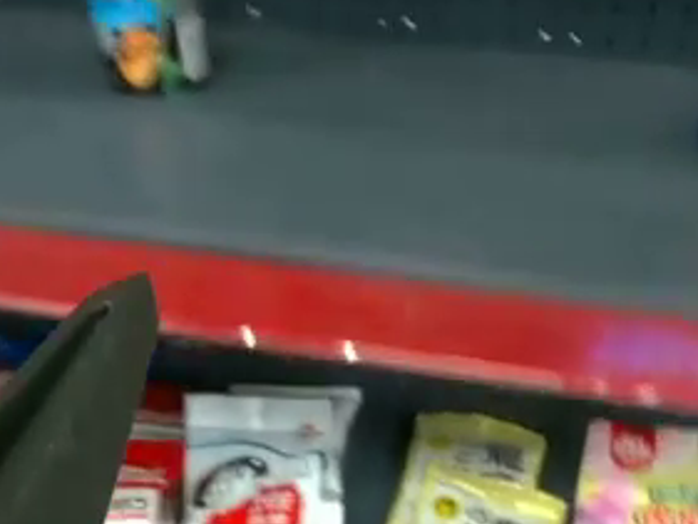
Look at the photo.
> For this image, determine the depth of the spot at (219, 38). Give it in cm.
About 65.2 centimeters.
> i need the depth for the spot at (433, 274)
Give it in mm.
About 378 millimeters.
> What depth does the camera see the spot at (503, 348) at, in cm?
About 37.2 centimeters.
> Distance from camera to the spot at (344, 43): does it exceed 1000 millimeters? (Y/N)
N.
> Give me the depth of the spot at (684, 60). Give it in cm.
About 59.1 centimeters.
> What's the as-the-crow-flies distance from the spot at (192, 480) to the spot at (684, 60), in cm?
About 54.3 centimeters.
